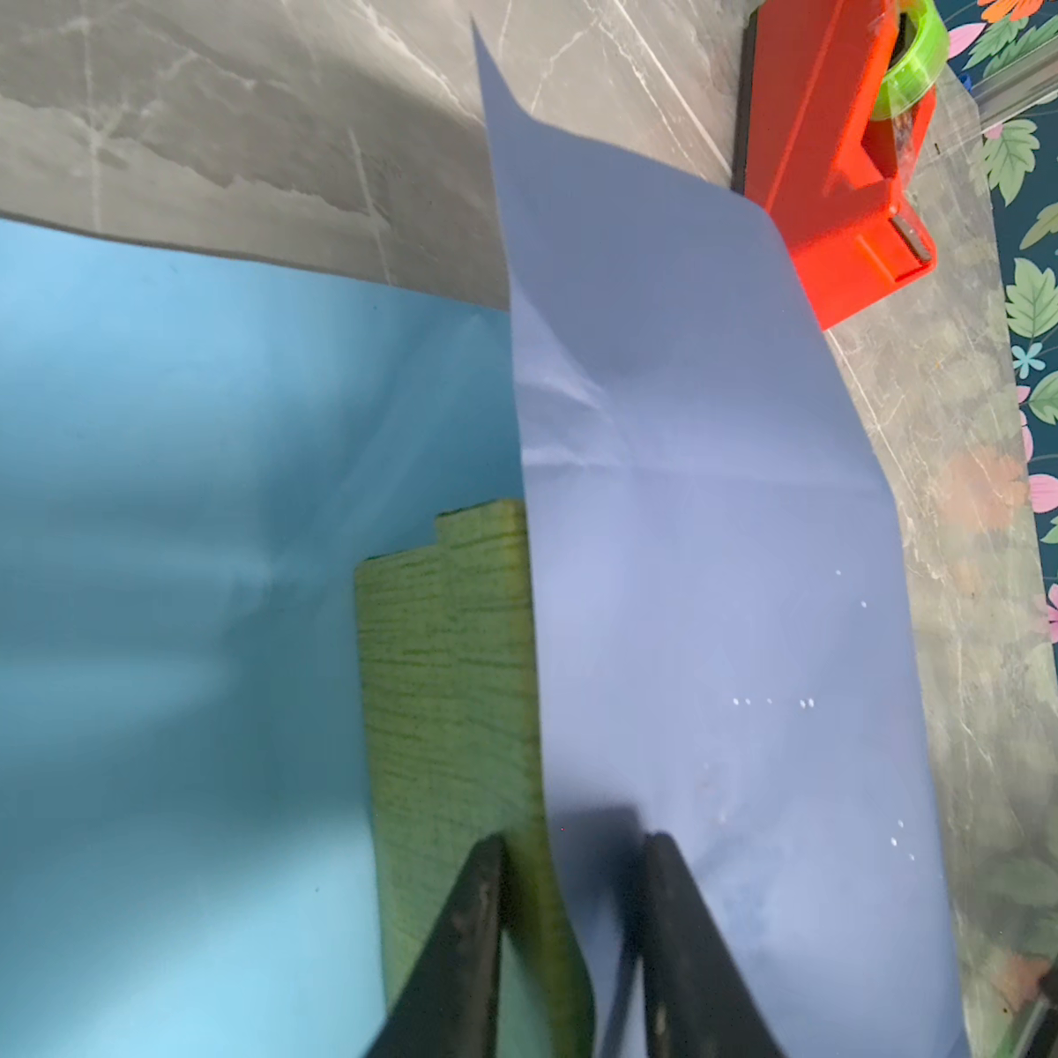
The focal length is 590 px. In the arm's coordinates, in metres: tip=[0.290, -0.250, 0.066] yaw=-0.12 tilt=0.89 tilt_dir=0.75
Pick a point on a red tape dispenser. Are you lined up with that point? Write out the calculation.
Red tape dispenser: at (841, 60)
Where the gripper would land, going straight down: (570, 877)
Gap right in the picture ≈ 0.158 m
Gap up in the picture ≈ 0.258 m
Picture right, in the arm's axes = (cos(yaw), sin(yaw)) = (cos(-0.12), sin(-0.12)) = (0.993, -0.120)
Picture up, in the arm's axes = (-sin(yaw), cos(yaw)) = (0.120, 0.993)
Move = gap right × picture right + gap up × picture up = 0.158 × (0.993, -0.120) + 0.258 × (0.120, 0.993) = (0.188, 0.237) m
Target = tip + move = (0.290, -0.250) + (0.188, 0.237) = (0.478, -0.013) m
Distance to move = √(0.188² + 0.237²) = 0.303 m
Lined up (within 0.02 m)? 0.303 ≥ 0.02, so no
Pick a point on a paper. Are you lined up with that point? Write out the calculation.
Paper: at (729, 692)
Where the gripper would land, going straight down: (570, 877)
Gap right in the picture ≈ 0.030 m
Gap up in the picture ≈ 0.026 m
Picture right, in the arm's axes = (cos(yaw), sin(yaw)) = (cos(-0.12), sin(-0.12)) = (0.993, -0.120)
Picture up, in the arm's axes = (-sin(yaw), cos(yaw)) = (0.120, 0.993)
Move = gap right × picture right + gap up × picture up = 0.030 × (0.993, -0.120) + 0.026 × (0.120, 0.993) = (0.033, 0.022) m
Target = tip + move = (0.290, -0.250) + (0.033, 0.022) = (0.323, -0.228) m
Distance to move = √(0.033² + 0.022²) = 0.040 m
Lined up (within 0.02 m)? 0.040 ≥ 0.02, so no
